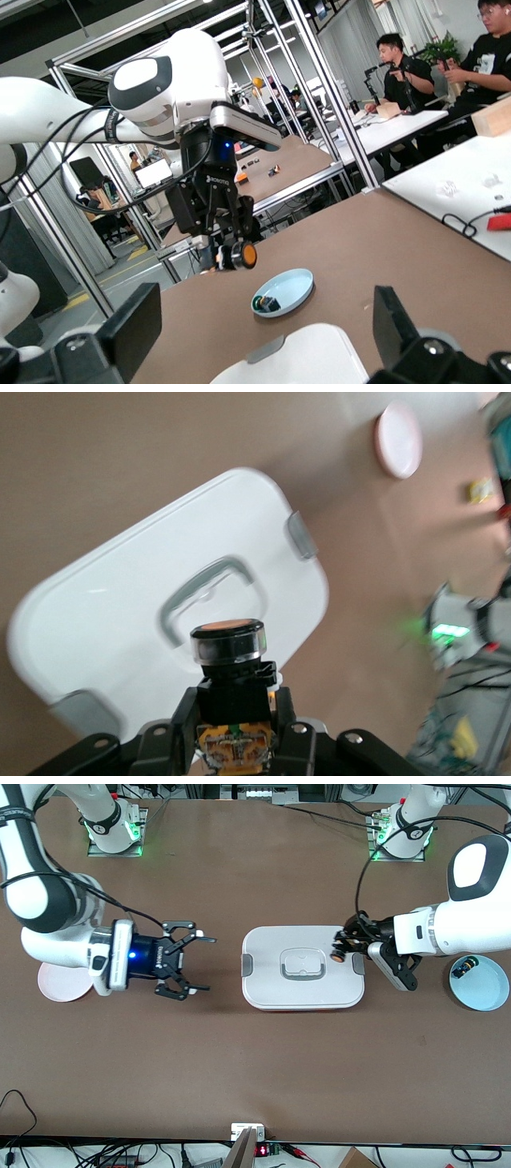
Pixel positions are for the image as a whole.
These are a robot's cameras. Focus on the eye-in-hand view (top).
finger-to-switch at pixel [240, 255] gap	34.6 cm
